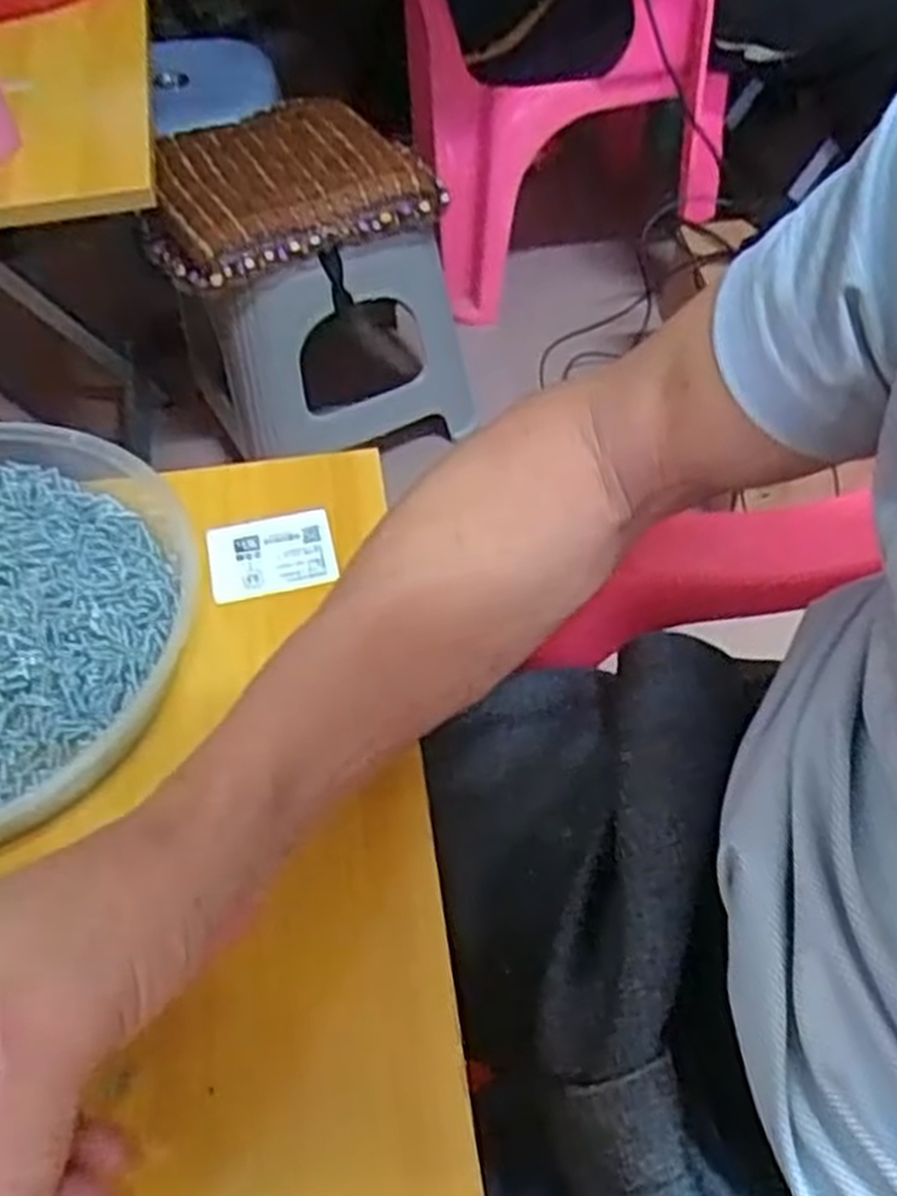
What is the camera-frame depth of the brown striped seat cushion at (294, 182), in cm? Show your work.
Edge pixels: (149, 254), (432, 170)
Actual size across the view ≈ 31.3 cm
Apparent size = √((432 - 149)² + (254 - 170)²) = 295 px
Focal length ≈ 960 px
Depth = focal length · actual size / apparent size = 960 · 31.3 / 295 = 101.9 cm
